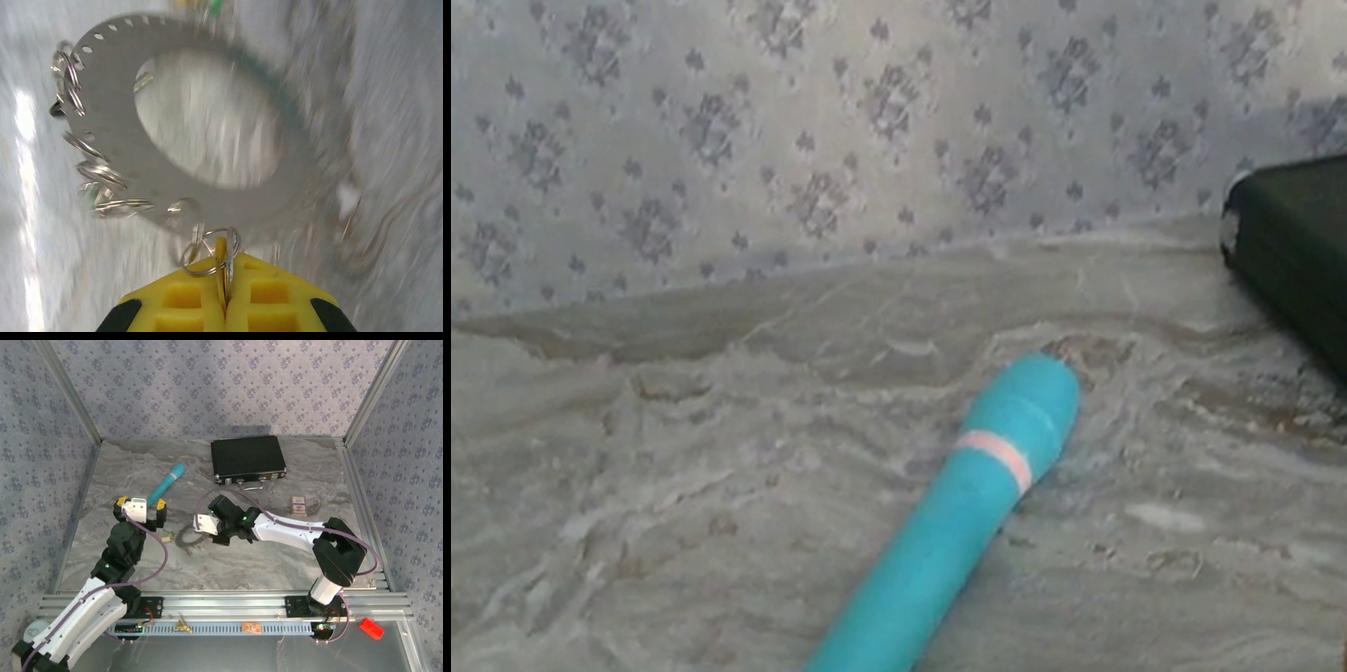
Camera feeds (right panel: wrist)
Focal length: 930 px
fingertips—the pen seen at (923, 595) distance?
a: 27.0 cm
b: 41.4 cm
a
